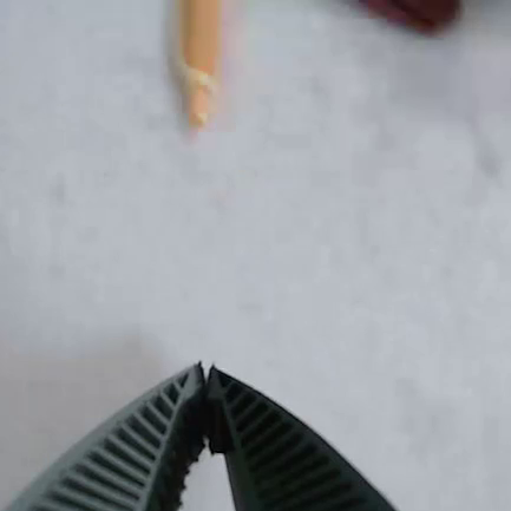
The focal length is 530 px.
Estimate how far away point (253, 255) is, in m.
0.169
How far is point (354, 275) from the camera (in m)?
0.164
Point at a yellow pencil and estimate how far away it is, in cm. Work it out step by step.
Location: (200, 58)
Edge pixels: (181, 63), (217, 63)
Size in pixels = 217 − 181 = 36 px
Physical size ≈ 1.3 cm
Distance from the camera = focal length × physical size ÷ size in pixels = 530 × 1.3 ÷ 36 = 19.1 cm
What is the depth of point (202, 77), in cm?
19.2
